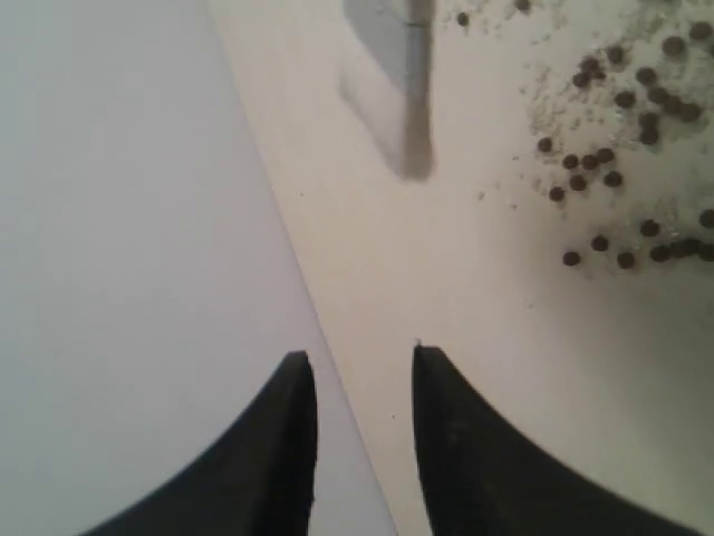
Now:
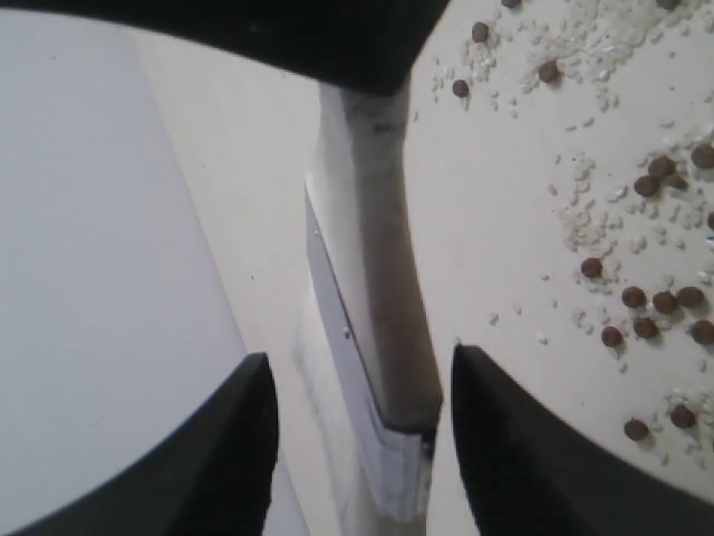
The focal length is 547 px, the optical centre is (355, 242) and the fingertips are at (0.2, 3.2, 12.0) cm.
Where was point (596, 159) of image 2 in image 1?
[550, 64]
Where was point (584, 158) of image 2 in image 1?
[542, 64]
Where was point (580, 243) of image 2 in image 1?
[538, 128]
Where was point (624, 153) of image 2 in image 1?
[567, 58]
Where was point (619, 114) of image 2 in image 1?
[565, 29]
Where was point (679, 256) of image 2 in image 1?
[600, 127]
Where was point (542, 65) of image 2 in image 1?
out of view
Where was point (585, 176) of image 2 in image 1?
[543, 79]
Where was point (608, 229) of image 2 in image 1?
[556, 114]
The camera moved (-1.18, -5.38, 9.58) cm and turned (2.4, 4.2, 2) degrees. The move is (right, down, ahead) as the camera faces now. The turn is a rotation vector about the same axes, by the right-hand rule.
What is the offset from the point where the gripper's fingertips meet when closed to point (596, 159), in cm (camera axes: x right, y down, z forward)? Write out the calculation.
In image 1: (550, 64)
Lens distortion: small
Corrected for the turn = (550, 64) rotated by (-2.4, -4.2, -2) degrees = (498, 87)
Shift in x = 498 - 596 = -98 px
Pixels from centre = 498 - 355 = 143 px
Depth = (focal length * move right - pixels from centre * move ahead) / shift = (547 * (-1.18) - 143 * 9.58) / (-98) = (-645.46 - 1369.94) / (-98) = -2015.4 / (-98) = 20.6 cm
Right of the camera = (x - centre x) * depth / focal length = (596 - 355) * 20.6 / 547 = 9.1 cm
Down from the camera = (y - centre y) * depth / focal length = (159 - 242) * 20.6 / 547 = -3.1 cm
Offset = (right, down, depth) - fingertips = (9.1, -3.1, 20.6) - (0.2, 3.2, 12.0) = (8.9, -6.3, 8.6) cm
Between the fingers? no
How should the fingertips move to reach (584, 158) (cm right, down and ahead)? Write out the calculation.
In image 1: (542, 64)
Lens distortion: small
Corrected for the turn = (542, 64) rotated by (-2.4, -4.2, -2) degrees = (491, 87)
Shift in x = 491 - 584 = -93 px
Pixels from centre = 491 - 355 = 136 px
Depth = (focal length * move right - pixels from centre * move ahead) / shift = (547 * (-1.18) - 136 * 9.58) / (-93) = (-645.46 - 1302.88) / (-93) = -1948.34 / (-93) = 20.9 cm
Right of the camera = (x - centre x) * depth / focal length = (584 - 355) * 20.9 / 547 = 8.7 cm
Down from the camera = (y - centre y) * depth / focal length = (158 - 242) * 20.9 / 547 = -3.2 cm
Offset = (right, down, depth) - fingertips = (8.7, -3.2, 20.9) - (0.2, 3.2, 12.0) = (8.5, -6.4, 8.9) cm
Between the fingers? no
